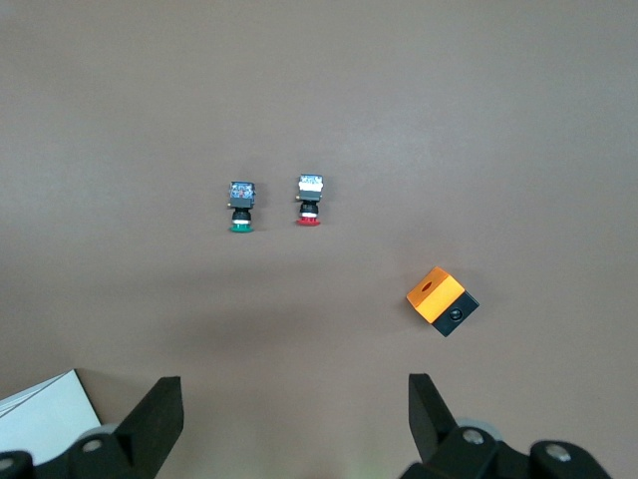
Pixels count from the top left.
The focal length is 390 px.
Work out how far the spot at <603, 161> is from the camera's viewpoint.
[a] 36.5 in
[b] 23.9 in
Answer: [b]
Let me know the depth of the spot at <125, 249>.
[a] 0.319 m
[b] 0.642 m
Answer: [b]
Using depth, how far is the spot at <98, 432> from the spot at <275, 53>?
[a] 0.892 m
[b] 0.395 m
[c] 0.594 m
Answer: [c]
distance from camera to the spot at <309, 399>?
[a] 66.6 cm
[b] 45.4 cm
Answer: [a]
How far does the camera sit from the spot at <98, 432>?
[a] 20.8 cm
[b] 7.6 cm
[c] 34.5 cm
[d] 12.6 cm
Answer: [d]
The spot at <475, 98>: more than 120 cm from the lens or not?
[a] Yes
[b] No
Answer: [b]
